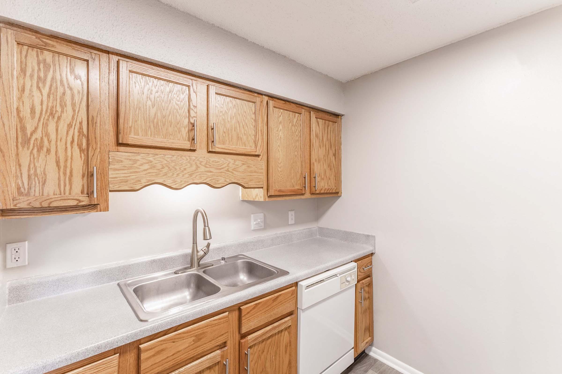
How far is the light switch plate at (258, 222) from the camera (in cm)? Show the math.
Opposite edges: (257, 213), (257, 229)
True size ≈ 13.7 cm
Size in pixels = 229 - 213 = 16 px
Focal length ≈ 250 px
Depth = focal length · true size / size in pixels = 250 · 13.7 / 16 = 214.1 cm
